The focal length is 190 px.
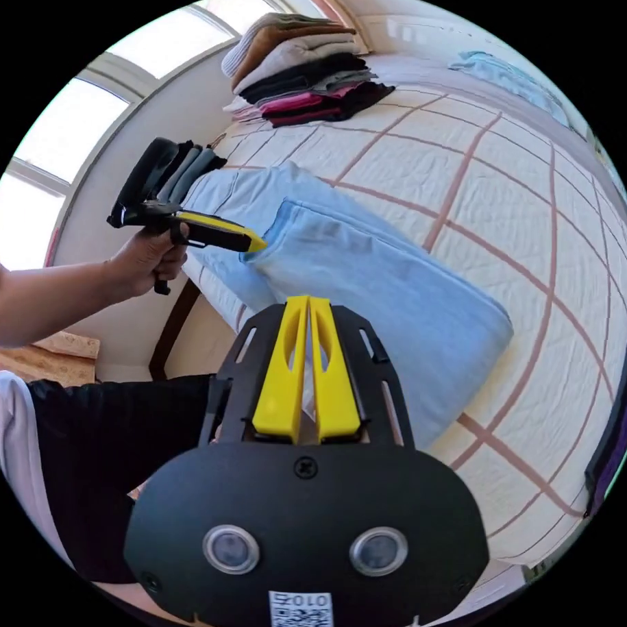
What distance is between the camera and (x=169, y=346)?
1.396 m

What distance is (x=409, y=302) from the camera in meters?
0.181

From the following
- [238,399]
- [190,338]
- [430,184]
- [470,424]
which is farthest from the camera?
[190,338]

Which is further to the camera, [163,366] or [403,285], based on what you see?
[163,366]

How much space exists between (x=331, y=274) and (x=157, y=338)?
1.737 m

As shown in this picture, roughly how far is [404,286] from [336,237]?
0.354 feet

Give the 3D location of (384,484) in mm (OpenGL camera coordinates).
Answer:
(20, -47, -38)

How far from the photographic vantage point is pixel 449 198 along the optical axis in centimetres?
21.4

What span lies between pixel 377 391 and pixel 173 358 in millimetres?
1856

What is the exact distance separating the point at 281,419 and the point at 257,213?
1.208 feet

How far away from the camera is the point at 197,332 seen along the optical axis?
1302mm

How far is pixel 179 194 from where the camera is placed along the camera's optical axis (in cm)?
50.4

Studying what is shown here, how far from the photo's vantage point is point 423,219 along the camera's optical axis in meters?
0.222

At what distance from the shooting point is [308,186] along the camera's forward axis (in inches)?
11.53

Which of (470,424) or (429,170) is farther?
(429,170)

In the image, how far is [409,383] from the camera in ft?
0.532

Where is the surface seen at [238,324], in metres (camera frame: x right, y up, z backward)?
(-0.134, -0.018, -0.327)

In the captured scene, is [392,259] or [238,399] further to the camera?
[392,259]

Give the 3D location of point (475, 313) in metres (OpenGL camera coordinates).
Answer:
(0.150, 0.002, -0.141)

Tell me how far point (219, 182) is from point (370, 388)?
56.5cm

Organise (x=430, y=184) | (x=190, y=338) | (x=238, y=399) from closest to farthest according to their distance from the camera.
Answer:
(x=238, y=399), (x=430, y=184), (x=190, y=338)

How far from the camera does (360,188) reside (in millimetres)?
275

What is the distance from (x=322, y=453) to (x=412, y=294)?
17.8 cm
